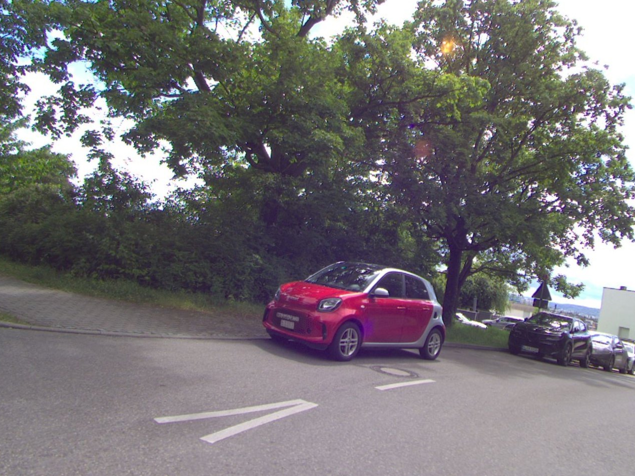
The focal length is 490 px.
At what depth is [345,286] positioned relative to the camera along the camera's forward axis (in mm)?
9377

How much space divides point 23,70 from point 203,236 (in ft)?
19.2

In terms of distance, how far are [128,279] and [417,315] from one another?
6406 millimetres

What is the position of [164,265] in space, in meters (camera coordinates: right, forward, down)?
(-3.37, 11.47, 0.60)

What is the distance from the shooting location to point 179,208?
15390mm

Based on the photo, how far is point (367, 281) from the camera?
9.21 meters

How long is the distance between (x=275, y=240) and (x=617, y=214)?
12.4 m

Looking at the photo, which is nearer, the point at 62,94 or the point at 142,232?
the point at 142,232

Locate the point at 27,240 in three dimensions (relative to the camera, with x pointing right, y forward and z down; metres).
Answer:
(-6.47, 11.96, 0.06)

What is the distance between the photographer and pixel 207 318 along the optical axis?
928 centimetres

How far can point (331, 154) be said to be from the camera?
1028 centimetres

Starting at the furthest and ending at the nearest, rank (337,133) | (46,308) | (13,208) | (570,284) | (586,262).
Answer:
1. (570,284)
2. (586,262)
3. (13,208)
4. (337,133)
5. (46,308)

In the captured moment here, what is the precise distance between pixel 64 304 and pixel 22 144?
12.0 metres

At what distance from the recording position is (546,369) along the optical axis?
37.1 feet

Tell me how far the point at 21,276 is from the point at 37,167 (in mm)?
8056

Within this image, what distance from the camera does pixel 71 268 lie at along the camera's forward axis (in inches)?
457

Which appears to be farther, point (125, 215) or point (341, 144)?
point (125, 215)

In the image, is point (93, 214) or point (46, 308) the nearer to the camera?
point (46, 308)

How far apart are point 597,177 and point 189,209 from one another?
15736 millimetres

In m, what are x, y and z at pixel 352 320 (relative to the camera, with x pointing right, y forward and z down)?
(0.55, 7.71, 1.24)

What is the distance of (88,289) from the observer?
9.98 metres

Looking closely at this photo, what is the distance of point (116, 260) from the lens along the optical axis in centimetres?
1118

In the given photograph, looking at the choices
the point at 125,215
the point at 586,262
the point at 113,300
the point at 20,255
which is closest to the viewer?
the point at 113,300
